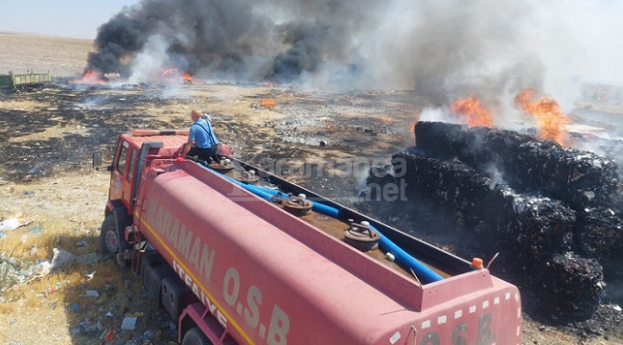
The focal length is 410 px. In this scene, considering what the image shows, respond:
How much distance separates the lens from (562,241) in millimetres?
7168

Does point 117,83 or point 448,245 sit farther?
point 117,83

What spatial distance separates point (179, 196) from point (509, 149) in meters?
7.11

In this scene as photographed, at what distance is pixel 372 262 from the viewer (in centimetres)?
308

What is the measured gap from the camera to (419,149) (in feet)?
37.5

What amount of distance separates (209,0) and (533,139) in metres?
52.7

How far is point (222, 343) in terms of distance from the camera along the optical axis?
3945 millimetres

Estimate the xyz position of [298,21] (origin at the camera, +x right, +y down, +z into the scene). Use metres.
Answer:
(-1.78, -20.75, 55.69)

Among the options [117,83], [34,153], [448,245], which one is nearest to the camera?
[448,245]

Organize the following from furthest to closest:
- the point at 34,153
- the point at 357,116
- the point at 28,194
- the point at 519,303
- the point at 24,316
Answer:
the point at 357,116 > the point at 34,153 > the point at 28,194 > the point at 24,316 > the point at 519,303

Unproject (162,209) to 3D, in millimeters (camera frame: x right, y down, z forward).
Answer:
(-2009, 497, 5461)

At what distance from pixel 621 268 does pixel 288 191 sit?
625 centimetres

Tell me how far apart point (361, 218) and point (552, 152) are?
5.37 metres

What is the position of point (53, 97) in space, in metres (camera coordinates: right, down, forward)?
(-18.13, -5.28, 28.44)

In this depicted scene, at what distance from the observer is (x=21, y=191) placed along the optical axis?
11.1 meters

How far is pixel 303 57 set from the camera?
5234 centimetres

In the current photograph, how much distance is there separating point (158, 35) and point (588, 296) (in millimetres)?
49478

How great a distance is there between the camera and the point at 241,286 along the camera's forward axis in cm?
371

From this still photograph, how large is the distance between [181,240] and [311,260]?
2.14 metres

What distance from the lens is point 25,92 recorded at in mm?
30000

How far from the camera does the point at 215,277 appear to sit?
4102mm

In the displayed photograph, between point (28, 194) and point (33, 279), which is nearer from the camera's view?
point (33, 279)

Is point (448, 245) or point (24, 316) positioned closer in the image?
point (24, 316)
